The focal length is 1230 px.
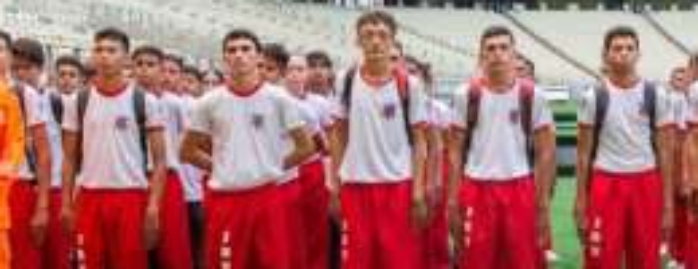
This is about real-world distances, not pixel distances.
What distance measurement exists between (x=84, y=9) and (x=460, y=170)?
19.0 m

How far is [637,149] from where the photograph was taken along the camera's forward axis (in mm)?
6117

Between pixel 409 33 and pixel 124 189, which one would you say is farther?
pixel 409 33

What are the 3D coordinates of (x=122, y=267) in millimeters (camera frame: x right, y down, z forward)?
(-1105, 658, 6253)

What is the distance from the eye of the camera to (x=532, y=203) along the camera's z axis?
20.5 feet

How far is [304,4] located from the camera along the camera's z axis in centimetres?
4298

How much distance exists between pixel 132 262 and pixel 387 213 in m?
1.27

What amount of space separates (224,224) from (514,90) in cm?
160

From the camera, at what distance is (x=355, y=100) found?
6.22 m

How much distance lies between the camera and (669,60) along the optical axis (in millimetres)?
43680

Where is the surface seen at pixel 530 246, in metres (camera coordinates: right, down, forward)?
(0.92, 0.57, 6.16)

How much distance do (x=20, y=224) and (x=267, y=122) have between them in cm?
145

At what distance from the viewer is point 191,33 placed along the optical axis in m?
27.3

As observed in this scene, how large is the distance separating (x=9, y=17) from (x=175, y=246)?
46.7ft

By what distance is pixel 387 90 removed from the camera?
20.4 feet

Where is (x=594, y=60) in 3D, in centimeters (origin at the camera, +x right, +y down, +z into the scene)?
(886, -270, 4385)

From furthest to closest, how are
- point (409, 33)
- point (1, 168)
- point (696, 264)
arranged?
1. point (409, 33)
2. point (696, 264)
3. point (1, 168)

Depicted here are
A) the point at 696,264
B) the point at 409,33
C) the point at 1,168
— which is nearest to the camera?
the point at 1,168

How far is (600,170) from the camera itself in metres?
6.18

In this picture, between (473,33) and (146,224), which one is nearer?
(146,224)

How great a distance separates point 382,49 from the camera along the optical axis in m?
6.15

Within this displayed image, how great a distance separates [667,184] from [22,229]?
132 inches

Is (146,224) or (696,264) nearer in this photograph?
(146,224)
